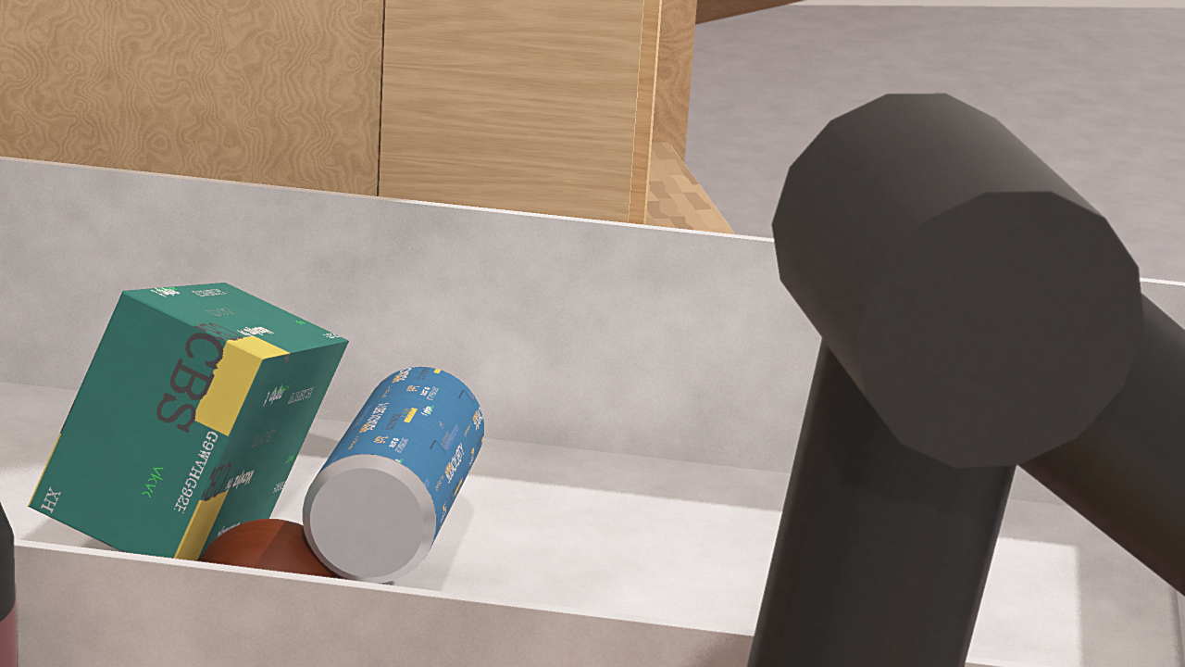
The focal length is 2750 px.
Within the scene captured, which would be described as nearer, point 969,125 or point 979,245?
point 979,245

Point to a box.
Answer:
[186,419]

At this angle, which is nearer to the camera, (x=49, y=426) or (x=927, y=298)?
(x=927, y=298)

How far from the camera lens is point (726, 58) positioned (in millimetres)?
5340

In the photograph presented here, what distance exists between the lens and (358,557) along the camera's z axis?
1075 millimetres

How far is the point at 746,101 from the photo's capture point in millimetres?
5081

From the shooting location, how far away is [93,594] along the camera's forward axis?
953mm

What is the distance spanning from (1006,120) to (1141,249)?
0.685 meters

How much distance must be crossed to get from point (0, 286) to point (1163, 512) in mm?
813

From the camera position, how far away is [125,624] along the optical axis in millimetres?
956

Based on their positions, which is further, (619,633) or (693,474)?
(693,474)

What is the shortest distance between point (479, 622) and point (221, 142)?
498 mm

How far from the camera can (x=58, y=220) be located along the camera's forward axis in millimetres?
1339

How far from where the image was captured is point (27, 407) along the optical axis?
1.349 m

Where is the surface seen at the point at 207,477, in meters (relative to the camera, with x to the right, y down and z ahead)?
(-0.150, 0.056, 1.071)

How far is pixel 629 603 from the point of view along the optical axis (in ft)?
3.916

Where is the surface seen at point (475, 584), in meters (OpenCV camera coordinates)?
(-0.051, 0.109, 1.202)

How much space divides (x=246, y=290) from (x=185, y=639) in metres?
0.405
